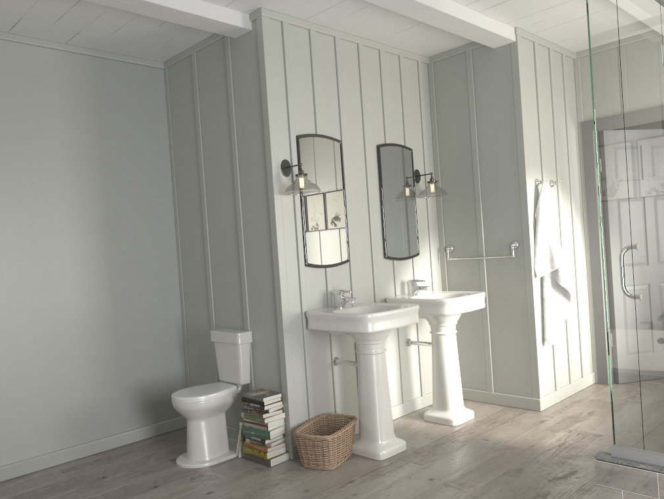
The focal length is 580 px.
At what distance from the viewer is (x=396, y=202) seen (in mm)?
4401

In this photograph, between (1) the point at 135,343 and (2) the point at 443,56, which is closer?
(1) the point at 135,343

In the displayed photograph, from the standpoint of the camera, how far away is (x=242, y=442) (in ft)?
11.8

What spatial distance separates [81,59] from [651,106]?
345 centimetres

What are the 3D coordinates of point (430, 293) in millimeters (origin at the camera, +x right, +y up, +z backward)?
(755, -335, -4503)

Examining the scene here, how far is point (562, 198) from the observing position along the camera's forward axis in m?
4.76

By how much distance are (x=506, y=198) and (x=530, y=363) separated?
4.03 feet

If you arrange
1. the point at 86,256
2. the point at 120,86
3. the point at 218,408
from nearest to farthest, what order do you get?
the point at 218,408, the point at 86,256, the point at 120,86

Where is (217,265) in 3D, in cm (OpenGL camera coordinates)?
(-80, -11, -400)

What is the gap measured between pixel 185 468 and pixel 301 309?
121 centimetres

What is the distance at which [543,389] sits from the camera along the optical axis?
434 centimetres

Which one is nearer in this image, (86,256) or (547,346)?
(86,256)

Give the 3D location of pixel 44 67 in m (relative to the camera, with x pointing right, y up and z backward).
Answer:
(-1.89, 1.20, -3.70)

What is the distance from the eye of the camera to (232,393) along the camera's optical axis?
3681 millimetres

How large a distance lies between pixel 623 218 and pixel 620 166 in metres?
0.19

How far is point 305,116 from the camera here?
3.77m

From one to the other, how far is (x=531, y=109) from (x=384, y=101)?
1.10 m

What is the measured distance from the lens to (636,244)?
2.10 metres

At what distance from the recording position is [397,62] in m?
4.52

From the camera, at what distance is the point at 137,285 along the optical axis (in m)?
4.11

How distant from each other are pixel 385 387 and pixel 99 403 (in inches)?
76.8

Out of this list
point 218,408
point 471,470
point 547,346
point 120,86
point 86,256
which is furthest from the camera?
point 547,346

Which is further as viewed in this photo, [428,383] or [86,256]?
[428,383]
